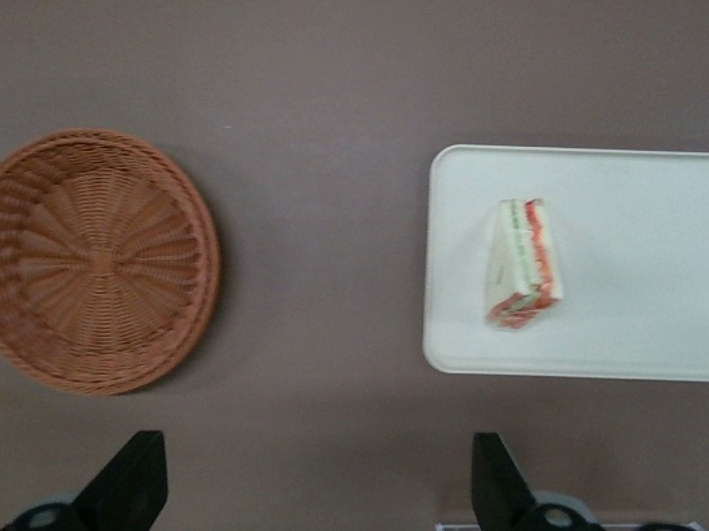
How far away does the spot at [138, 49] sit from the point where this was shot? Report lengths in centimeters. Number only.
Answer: 61.8
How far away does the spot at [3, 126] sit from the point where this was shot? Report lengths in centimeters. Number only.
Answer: 62.7
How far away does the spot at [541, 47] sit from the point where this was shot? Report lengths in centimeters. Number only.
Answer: 60.0
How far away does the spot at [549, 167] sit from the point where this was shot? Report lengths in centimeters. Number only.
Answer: 60.3
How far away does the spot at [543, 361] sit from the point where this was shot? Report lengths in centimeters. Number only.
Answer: 61.0
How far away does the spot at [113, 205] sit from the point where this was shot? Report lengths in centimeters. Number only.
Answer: 61.3
